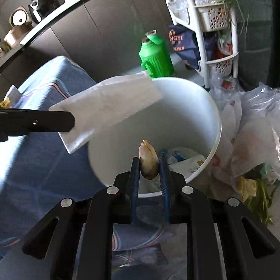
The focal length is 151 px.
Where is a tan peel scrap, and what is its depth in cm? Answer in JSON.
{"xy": [149, 160], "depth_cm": 11.9}
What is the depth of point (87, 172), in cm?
23.2
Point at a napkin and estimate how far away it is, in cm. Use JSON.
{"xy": [109, 106], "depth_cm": 15.0}
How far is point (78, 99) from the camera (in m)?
0.136
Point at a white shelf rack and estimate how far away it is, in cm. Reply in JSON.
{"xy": [212, 18], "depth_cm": 47.7}
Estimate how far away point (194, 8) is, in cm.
44.7
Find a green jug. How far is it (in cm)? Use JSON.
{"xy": [156, 58], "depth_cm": 75.1}
